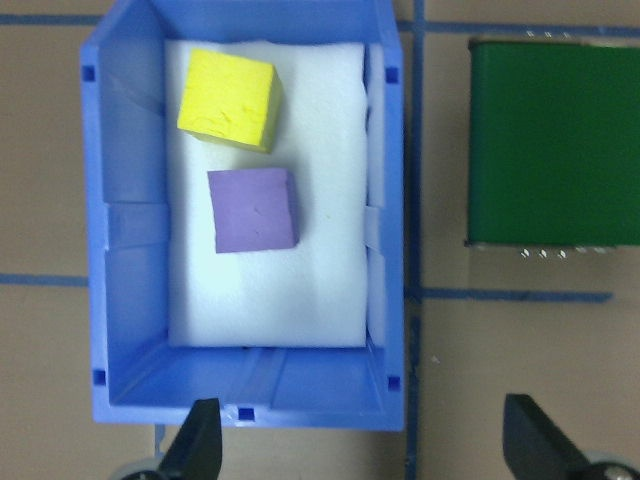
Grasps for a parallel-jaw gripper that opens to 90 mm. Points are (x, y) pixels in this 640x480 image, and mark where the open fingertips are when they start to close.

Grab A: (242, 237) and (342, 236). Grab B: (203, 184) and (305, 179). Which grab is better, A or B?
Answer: B

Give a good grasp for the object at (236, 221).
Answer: [[208, 215], [307, 207]]

